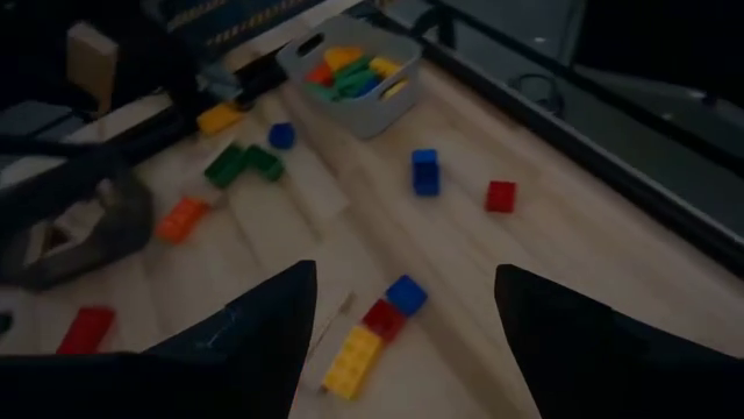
Actual length of the yellow brick at (355, 360), please. Use centimetres. Leave out the unit.
6.5
How wide is the yellow brick at (355, 360), for grasping purposes (centimetres)? Leave out the unit.
3.4
The blue brick at (407, 296) width (centimetres)? Leave out the unit.
3.5
The yellow brick at (355, 360) is how far from the camera (centimetres)? Leave out the unit.
36.4
